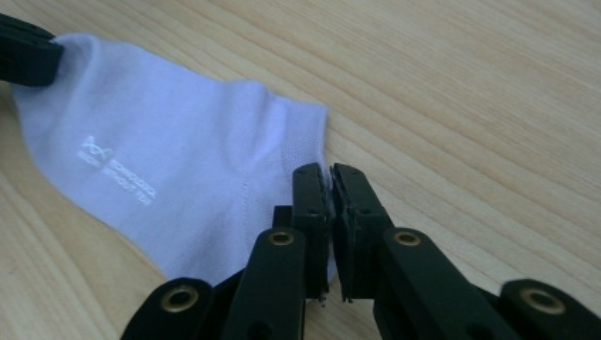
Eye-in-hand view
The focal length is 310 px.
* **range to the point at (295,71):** 15.3 centimetres
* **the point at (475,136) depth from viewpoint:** 12.7 centimetres
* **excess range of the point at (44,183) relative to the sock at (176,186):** 3.0 centimetres
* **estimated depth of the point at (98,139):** 12.9 centimetres
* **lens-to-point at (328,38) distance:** 16.0 centimetres
